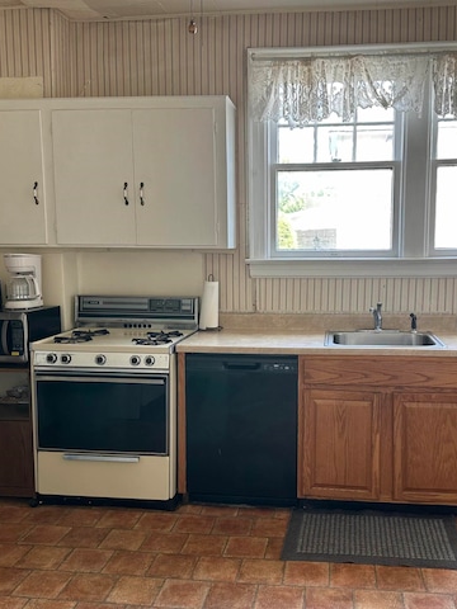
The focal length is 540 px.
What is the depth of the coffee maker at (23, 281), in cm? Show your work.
Edge pixels: (23, 253), (23, 309)
Physical span ≈ 31.2 cm
Span in the image = 309 - 253 = 56 px
Depth = focal length × physical span / span in the image = 540 × 31.2 / 56 = 300.9 cm
